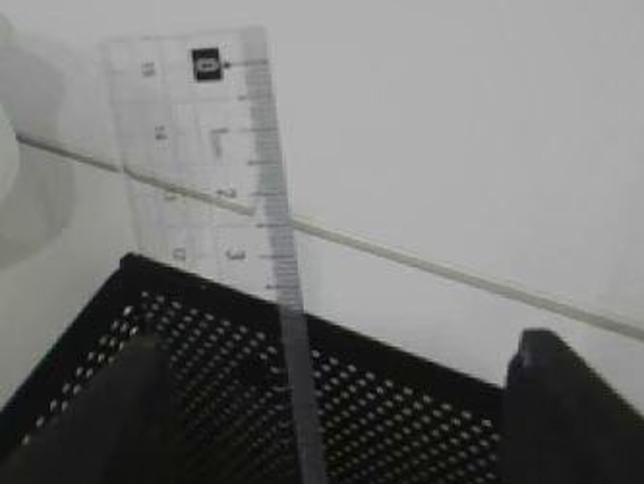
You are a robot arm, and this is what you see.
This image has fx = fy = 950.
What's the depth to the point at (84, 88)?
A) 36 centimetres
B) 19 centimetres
A
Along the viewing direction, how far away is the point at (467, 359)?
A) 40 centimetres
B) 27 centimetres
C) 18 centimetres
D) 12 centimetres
B
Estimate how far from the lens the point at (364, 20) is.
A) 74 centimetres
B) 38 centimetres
B
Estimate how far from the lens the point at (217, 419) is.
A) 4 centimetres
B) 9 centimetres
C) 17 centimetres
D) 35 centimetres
C
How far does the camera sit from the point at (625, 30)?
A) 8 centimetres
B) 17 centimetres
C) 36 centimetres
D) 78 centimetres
C
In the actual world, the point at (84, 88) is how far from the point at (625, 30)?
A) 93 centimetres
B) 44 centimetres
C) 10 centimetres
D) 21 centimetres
D
